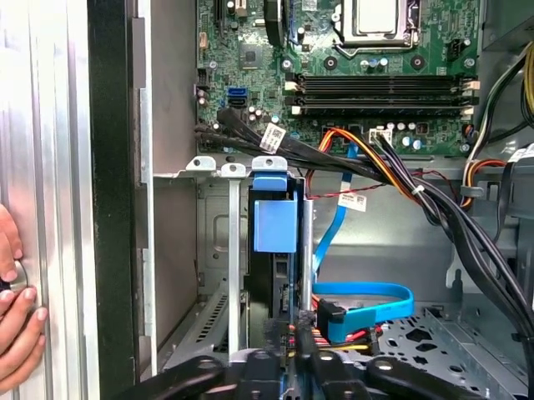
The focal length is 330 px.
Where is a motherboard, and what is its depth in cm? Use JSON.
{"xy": [334, 58], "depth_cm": 28.7}
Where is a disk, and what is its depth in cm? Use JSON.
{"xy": [274, 251], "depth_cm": 16.6}
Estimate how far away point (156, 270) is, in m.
0.219
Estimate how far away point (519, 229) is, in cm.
29.4
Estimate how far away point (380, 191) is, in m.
0.314
